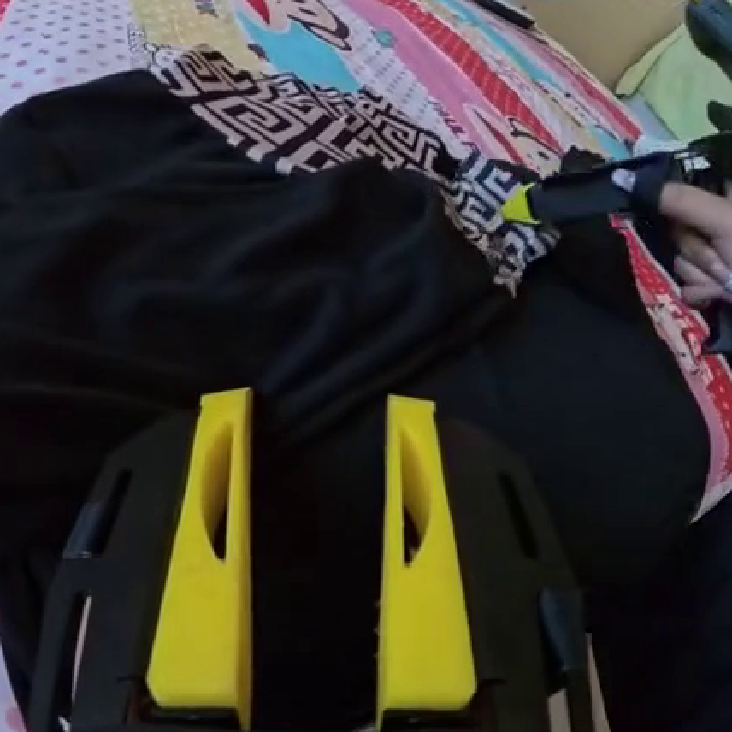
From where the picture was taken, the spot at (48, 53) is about 0.24 m away.
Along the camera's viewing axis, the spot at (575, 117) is 0.78 m out.
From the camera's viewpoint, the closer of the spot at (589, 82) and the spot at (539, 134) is the spot at (539, 134).
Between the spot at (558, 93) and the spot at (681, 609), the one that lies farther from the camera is the spot at (558, 93).
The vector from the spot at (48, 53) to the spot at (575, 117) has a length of 0.84 m.
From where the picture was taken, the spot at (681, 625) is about 0.37 m away.
